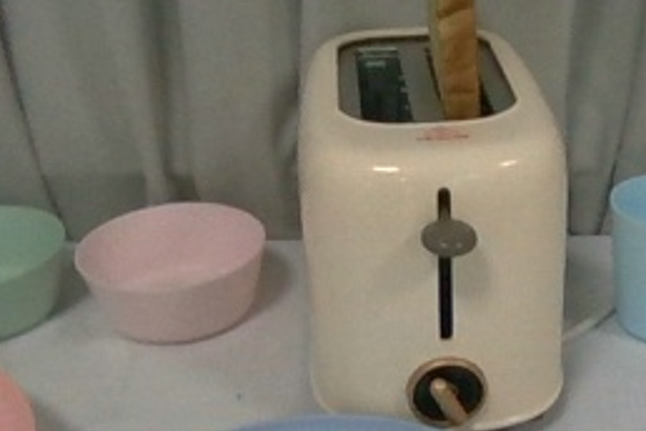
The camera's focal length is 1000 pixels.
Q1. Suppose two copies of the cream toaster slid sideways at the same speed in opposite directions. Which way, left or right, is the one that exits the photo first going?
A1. right

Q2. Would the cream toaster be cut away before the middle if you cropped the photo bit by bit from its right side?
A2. yes

